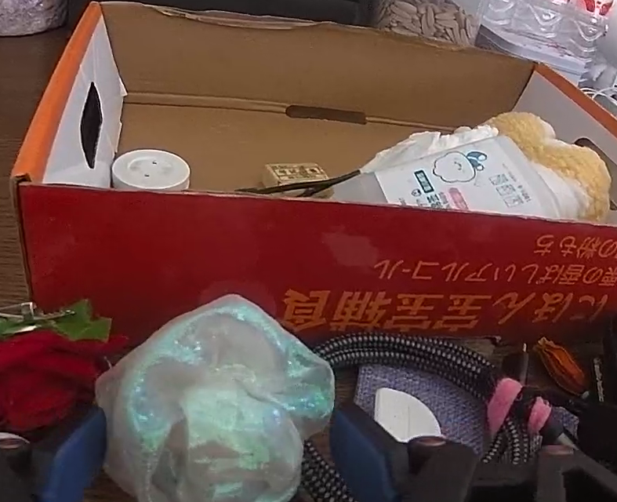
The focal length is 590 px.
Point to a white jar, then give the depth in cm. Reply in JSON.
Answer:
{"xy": [150, 169], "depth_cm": 29.1}

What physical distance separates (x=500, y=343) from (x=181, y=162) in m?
0.183

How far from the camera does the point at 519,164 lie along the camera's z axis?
234 millimetres

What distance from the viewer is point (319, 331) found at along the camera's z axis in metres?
0.218

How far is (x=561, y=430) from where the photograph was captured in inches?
7.21

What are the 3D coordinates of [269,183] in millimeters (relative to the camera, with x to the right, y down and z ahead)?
(-20, -35, 306)

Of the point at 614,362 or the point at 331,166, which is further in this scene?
the point at 331,166

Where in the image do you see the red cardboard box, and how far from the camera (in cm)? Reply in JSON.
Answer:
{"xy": [379, 281], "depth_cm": 20.6}

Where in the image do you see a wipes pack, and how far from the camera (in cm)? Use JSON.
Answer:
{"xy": [457, 180], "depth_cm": 23.2}

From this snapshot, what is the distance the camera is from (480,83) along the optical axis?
41.7cm

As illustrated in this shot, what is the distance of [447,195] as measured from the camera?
0.226m

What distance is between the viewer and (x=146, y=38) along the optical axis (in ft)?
1.143

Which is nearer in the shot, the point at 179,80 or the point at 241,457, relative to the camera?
the point at 241,457

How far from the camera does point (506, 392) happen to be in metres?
0.197

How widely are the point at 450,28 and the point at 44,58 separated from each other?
360mm

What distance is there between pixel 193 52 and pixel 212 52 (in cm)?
1.3

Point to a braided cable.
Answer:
[409, 358]

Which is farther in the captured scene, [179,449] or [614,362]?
[614,362]

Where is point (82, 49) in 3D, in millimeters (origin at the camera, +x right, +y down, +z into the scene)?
(-109, -101, 262)

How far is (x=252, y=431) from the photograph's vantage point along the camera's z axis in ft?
0.408

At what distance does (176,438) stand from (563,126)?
363 millimetres
